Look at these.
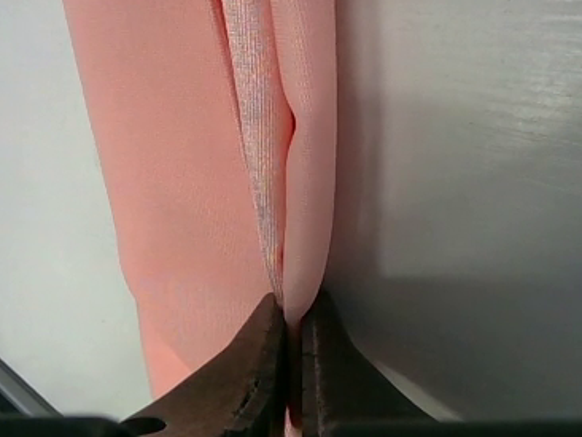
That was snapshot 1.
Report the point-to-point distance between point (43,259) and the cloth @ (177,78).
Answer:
I get 0.166 m.
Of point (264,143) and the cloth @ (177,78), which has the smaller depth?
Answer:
It's point (264,143).
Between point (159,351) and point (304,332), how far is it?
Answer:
Close to 0.101 m.
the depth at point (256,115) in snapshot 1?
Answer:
Somewhere near 0.120 m.
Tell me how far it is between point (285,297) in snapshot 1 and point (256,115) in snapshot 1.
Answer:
That's roughly 0.038 m.
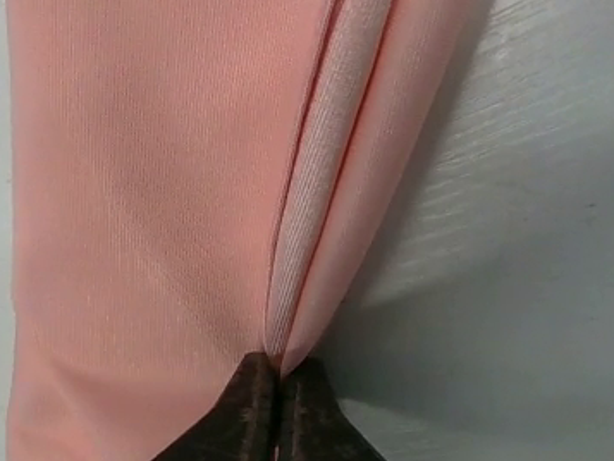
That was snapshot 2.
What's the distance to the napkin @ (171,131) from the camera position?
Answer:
Maybe 0.139 m.
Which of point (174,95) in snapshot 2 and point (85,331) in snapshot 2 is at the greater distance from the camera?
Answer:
Point (85,331) in snapshot 2 is further away.
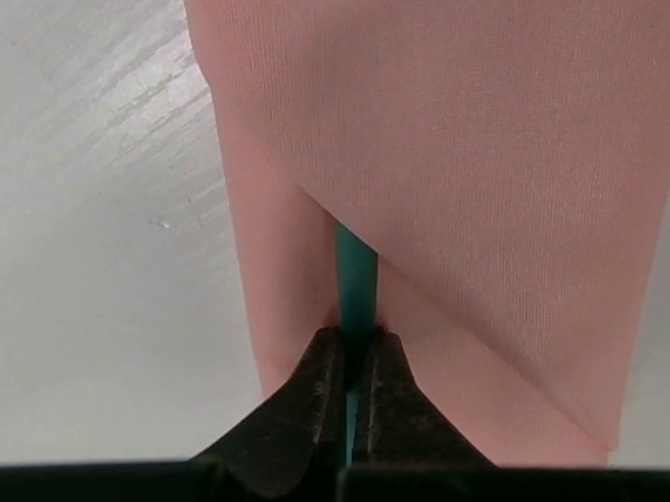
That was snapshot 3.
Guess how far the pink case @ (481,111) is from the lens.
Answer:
0.126 m from the camera.
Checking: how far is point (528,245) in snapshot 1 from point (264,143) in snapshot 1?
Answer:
That's roughly 0.052 m.
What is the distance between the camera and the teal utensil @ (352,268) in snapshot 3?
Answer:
0.141 m from the camera.
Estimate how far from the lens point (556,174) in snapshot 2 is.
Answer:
About 0.116 m.
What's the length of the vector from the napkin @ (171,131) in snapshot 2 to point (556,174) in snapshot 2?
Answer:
About 0.075 m.
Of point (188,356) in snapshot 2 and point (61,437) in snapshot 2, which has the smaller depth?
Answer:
Point (188,356) in snapshot 2, it seems.
